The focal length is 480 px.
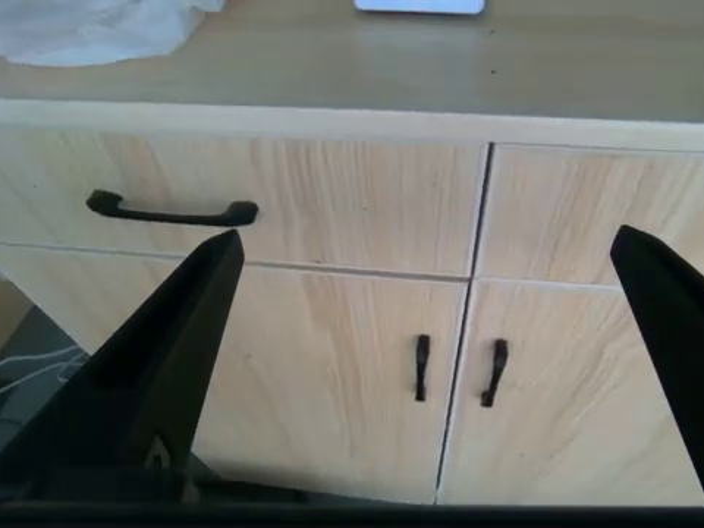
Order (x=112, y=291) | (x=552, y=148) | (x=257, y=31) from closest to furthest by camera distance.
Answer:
1. (x=552, y=148)
2. (x=257, y=31)
3. (x=112, y=291)

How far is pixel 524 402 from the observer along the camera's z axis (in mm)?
616

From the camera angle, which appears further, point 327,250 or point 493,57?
point 327,250

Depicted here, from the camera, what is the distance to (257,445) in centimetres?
89.5

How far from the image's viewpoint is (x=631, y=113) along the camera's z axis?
0.27 m

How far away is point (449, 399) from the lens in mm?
630

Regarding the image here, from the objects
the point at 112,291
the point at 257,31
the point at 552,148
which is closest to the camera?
the point at 552,148

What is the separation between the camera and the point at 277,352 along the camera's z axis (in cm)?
57.1

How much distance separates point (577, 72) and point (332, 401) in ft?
1.71

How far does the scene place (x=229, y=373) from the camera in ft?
2.08

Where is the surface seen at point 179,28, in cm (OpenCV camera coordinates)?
(-11.6, -16.0, 33.5)

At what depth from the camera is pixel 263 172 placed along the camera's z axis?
1.107ft

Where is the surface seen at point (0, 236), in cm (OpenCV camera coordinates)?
(-30.7, -2.4, 44.8)

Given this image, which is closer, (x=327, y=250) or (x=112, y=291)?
(x=327, y=250)

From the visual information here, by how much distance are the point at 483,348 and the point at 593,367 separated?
13.9cm

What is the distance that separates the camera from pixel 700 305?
86 millimetres

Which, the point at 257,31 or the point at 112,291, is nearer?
the point at 257,31

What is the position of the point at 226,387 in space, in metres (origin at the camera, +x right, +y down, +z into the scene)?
(-0.170, 0.172, 0.679)

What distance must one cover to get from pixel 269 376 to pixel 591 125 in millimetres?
490

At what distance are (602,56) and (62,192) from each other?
0.41m

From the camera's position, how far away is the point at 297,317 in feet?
1.64

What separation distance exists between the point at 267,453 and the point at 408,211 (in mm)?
738

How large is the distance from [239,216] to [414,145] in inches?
5.55
